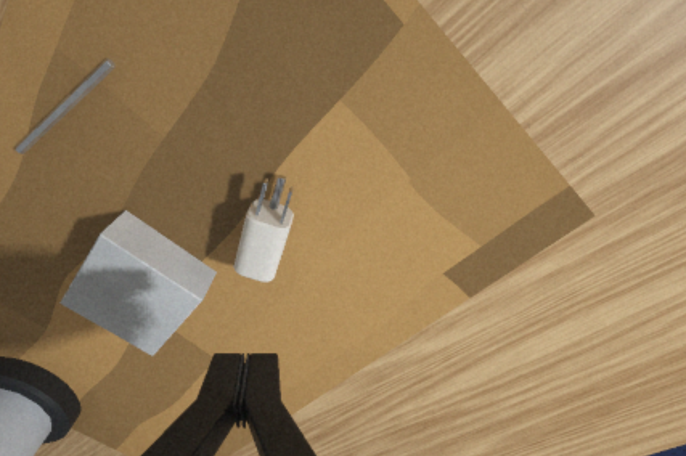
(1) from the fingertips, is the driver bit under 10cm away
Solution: no
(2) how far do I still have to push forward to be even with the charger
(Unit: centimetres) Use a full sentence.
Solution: Only counting the approach direction, the charger is forward of the fingertip plane by 7.9cm.
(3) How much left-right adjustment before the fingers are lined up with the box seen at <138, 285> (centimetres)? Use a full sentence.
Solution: Measured sideways from the fingers, the position of the box is 7.3cm to the left.
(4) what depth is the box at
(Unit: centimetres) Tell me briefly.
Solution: The box has a depth from the camera of 21.9cm.
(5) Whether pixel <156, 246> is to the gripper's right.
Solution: no
